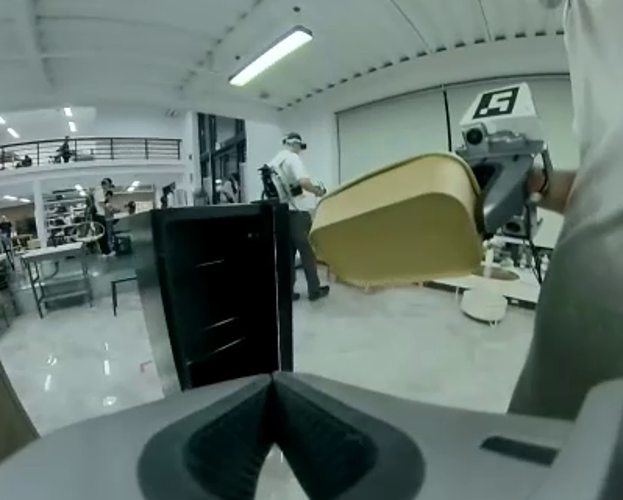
Input: From where the camera sits, does the spot at (x=236, y=52) lie nearer than the spot at (x=216, y=103)?
(a) Yes
(b) No
Output: (a)
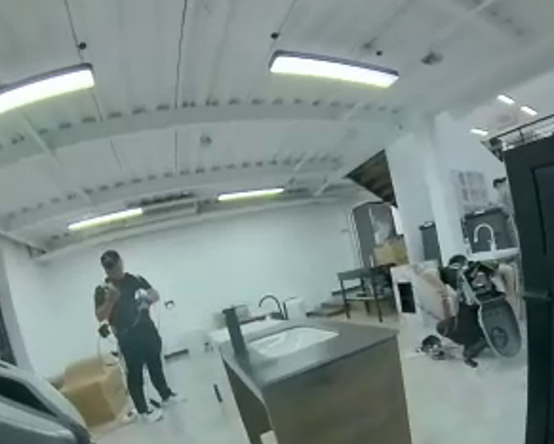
Input: From where the camera sits, does the spot at (x=513, y=366) lie nearer than the spot at (x=316, y=80)?
(a) No
(b) Yes
Output: (b)
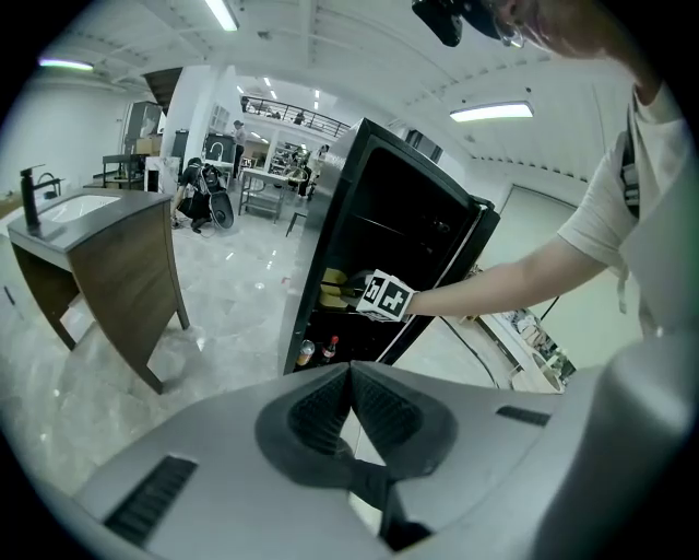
Input: From where the camera sits, does the spot at (x=446, y=253) lie nearer than the spot at (x=277, y=330)?
(a) No
(b) Yes
Output: (b)
